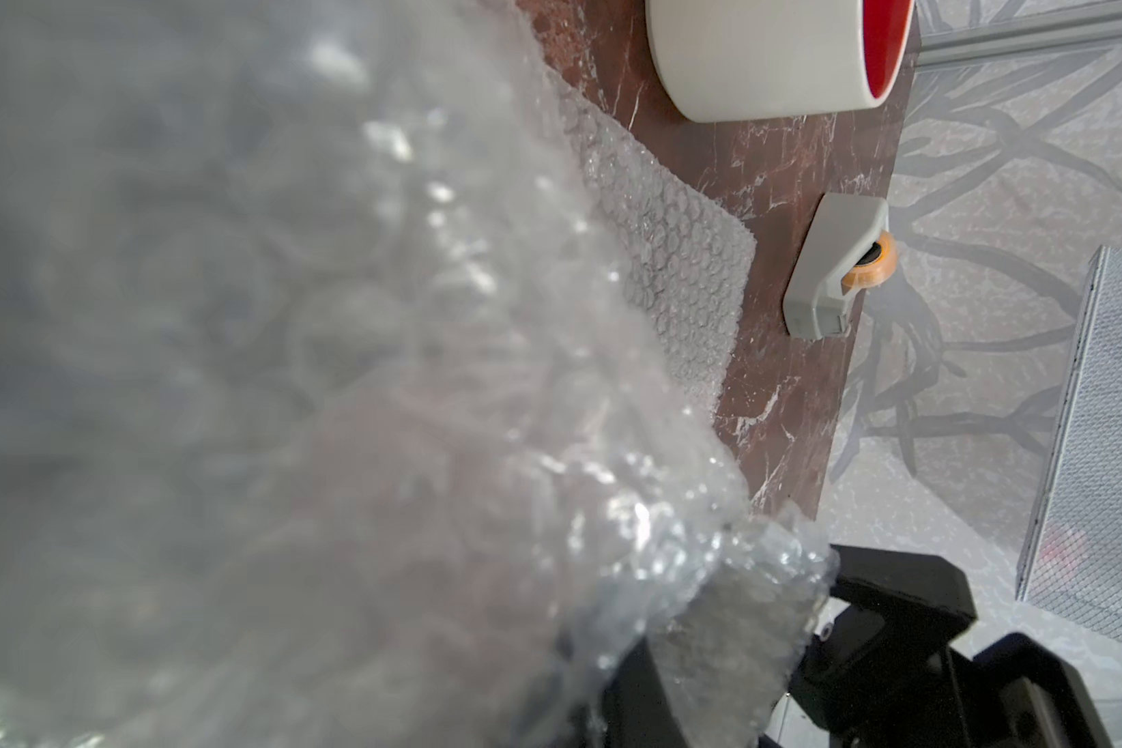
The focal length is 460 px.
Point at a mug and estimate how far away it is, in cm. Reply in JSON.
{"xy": [776, 9], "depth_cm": 15.3}
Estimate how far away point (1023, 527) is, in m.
0.552
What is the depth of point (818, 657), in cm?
15.0
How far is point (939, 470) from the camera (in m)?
0.606
